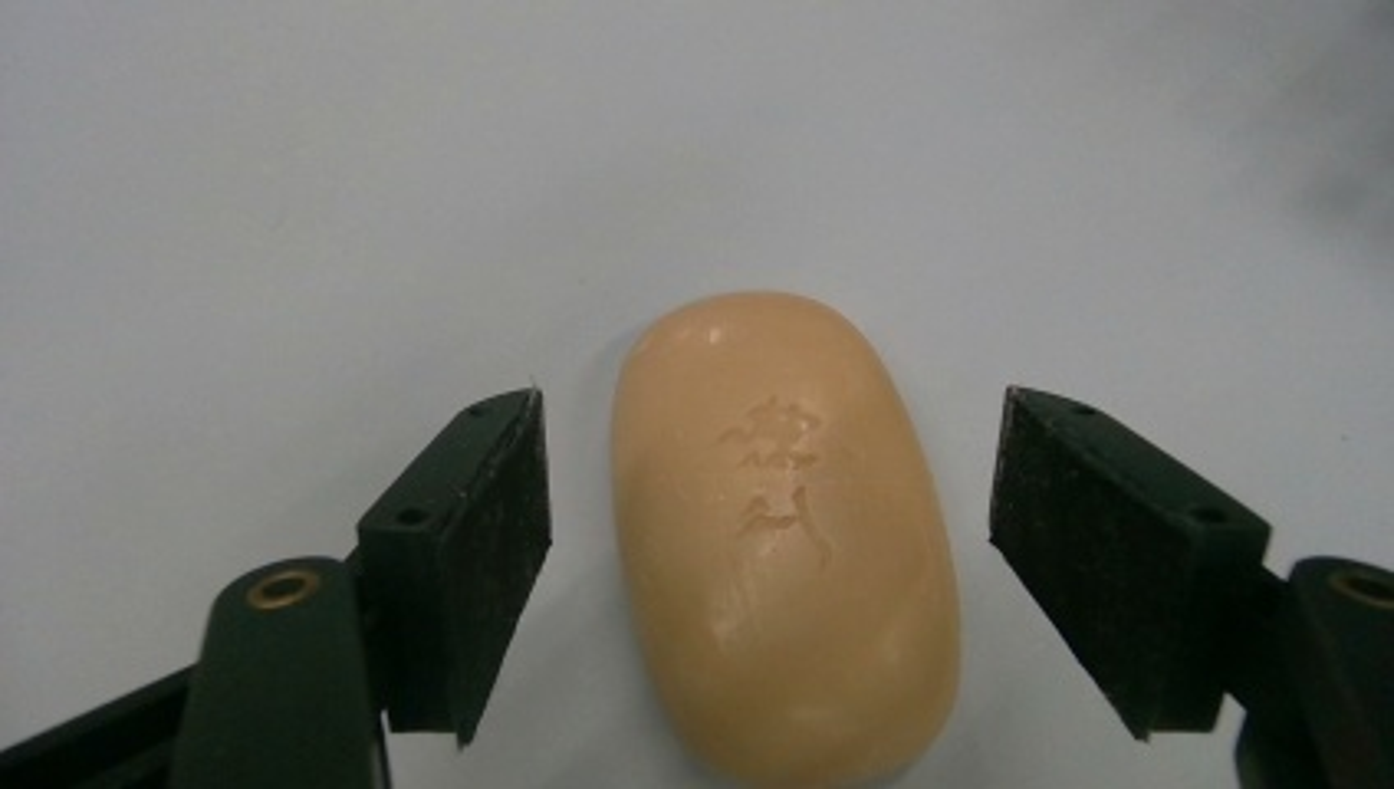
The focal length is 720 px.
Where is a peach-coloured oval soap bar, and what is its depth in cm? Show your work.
Location: (777, 507)
Opposite edges: (625, 573), (934, 508)
Apparent size = sqrt((934 - 625)^2 + (573 - 508)^2) = 316 px
Real size: about 5.5 cm
Distance from the camera = focal length * real size / apparent size = 720 * 5.5 / 316 = 12.5 cm
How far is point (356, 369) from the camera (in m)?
0.161
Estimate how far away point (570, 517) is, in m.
0.145
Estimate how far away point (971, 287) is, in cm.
17.0
